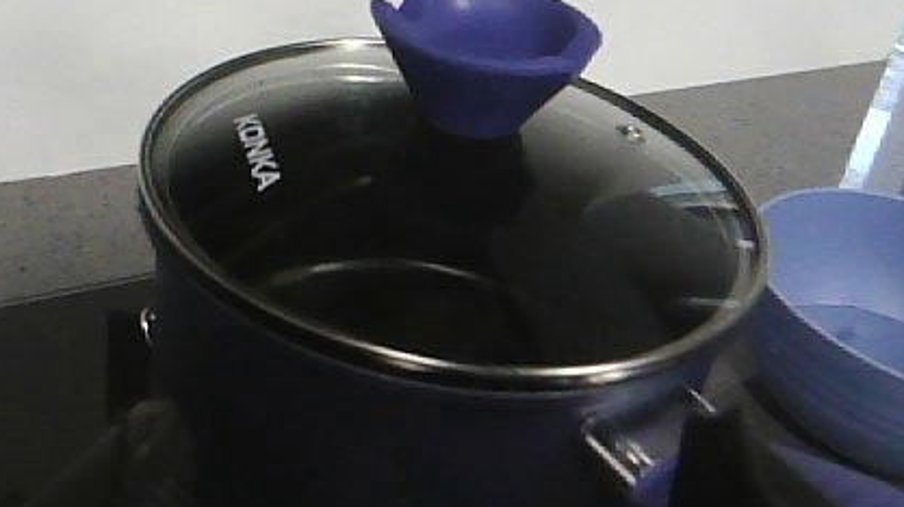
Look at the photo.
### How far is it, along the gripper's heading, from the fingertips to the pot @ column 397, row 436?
9.9 cm.

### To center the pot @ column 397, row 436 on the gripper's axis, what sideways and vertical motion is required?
0.8 cm left and 6.1 cm down.

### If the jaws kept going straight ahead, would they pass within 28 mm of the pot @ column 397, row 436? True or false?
false

